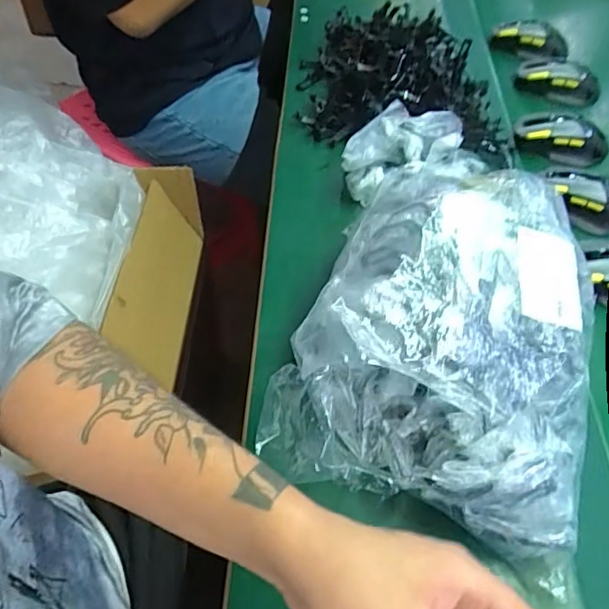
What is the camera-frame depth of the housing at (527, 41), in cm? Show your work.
Edges: (488, 39), (565, 39)
Physical span parallel to the image plane ≈ 10.9 cm
Span in the image = 565 − 488 = 77 px
Focal length ≈ 520 px
Depth = focal length × physical span / span in the image = 520 × 10.9 / 77 = 73.6 cm
